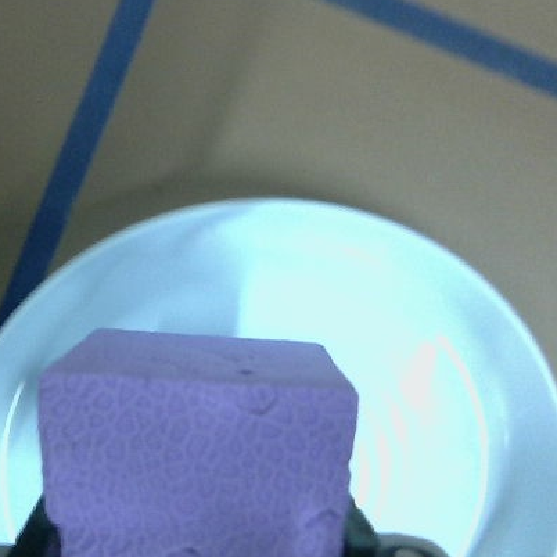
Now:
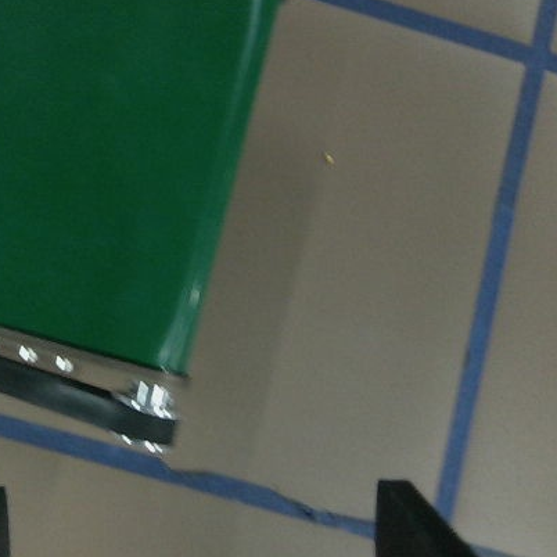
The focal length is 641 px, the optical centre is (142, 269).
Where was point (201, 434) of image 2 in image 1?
out of view
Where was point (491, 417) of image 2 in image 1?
out of view
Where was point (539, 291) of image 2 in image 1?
out of view
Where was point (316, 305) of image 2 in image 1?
out of view
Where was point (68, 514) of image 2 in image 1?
out of view
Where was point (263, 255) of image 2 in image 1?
out of view
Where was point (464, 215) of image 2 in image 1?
out of view
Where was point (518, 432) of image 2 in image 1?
out of view
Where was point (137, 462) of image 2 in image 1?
out of view
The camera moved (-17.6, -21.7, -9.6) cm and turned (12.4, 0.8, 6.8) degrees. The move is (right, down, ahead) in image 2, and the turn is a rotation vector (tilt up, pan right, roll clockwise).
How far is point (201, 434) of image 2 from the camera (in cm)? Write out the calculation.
In image 1: out of view, so can't triangulate
Estimated depth ≈ 30.9 cm
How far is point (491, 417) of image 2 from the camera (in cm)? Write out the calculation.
In image 1: out of view, so can't triangulate
Estimated depth ≈ 31.5 cm
